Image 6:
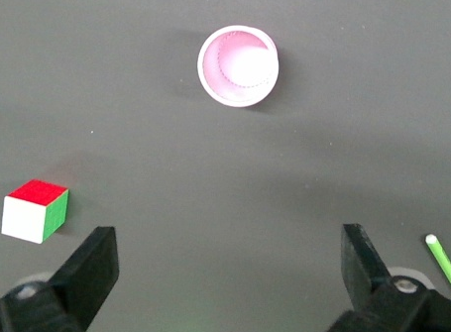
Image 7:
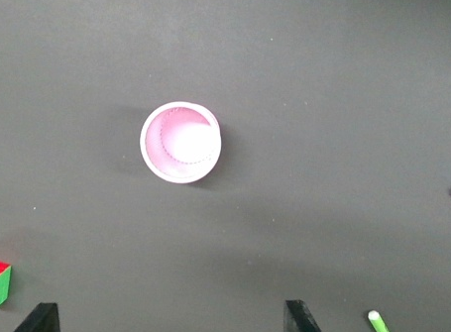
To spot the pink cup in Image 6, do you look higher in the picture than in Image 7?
yes

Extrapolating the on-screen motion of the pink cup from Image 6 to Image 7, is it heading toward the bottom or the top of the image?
the bottom

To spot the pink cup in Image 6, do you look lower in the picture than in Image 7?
no

